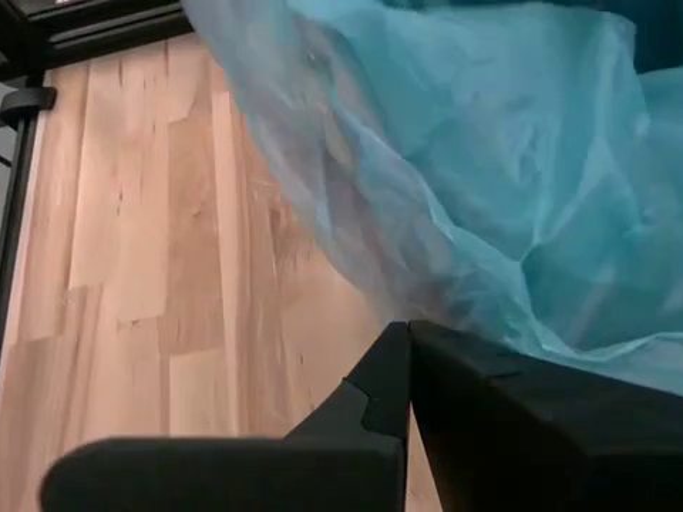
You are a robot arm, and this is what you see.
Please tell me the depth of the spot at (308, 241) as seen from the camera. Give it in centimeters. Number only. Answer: 36.6
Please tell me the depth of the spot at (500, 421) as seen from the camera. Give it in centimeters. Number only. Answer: 6.0
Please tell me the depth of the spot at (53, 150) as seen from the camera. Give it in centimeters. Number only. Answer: 45.8
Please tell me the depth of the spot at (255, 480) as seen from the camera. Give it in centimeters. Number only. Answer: 3.5
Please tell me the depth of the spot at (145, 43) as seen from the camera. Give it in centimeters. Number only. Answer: 49.7
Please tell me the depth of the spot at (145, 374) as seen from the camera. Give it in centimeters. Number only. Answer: 34.4
